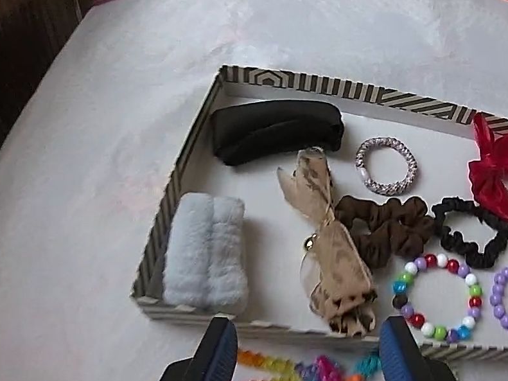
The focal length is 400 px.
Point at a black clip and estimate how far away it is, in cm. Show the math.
Position in the image: (278, 131)
Edge pixels: (211, 140), (341, 119)
Apparent size = √((341 - 211)² + (140 - 119)²) = 132 px
True size ≈ 10.2 cm
Distance from the camera = focal length · true size / apparent size = 400 · 10.2 / 132 = 30.9 cm
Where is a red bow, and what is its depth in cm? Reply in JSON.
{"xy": [496, 166], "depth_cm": 32.2}
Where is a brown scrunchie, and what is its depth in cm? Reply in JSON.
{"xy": [384, 230], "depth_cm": 26.9}
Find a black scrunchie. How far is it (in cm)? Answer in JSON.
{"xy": [474, 230], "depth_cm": 30.3}
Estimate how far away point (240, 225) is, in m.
0.250
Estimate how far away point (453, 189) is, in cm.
32.4
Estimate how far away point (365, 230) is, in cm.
27.8
